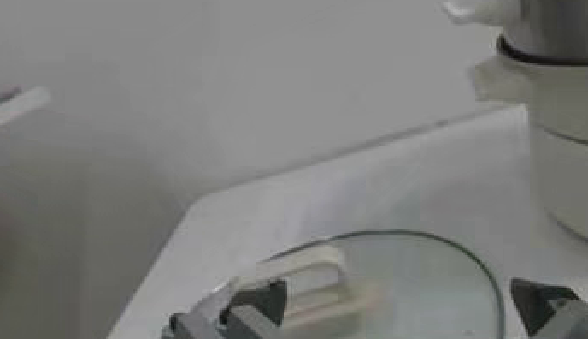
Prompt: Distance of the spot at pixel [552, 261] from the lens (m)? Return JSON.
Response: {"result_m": 0.398}

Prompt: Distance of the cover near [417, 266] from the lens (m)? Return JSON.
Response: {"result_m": 0.455}

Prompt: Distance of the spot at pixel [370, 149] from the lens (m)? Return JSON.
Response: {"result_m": 0.743}

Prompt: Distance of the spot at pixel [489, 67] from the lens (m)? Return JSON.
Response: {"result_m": 0.421}

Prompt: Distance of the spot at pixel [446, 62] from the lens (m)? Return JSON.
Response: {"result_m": 0.707}

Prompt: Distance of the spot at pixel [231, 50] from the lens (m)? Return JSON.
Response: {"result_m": 0.737}

